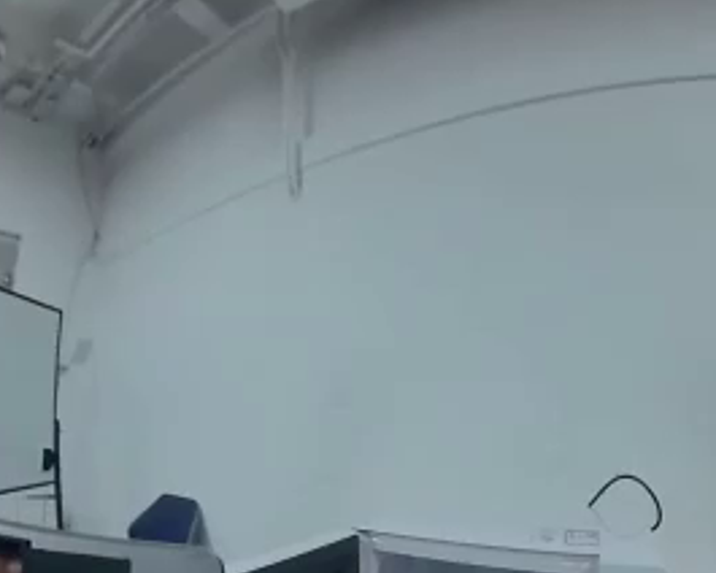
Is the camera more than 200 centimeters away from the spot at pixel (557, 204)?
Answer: no
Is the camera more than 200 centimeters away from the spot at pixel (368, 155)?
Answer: no
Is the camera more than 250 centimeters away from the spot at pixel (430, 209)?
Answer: no
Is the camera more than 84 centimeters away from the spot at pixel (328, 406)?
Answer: yes
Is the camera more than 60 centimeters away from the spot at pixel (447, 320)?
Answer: yes
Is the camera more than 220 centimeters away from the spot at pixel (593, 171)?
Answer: no
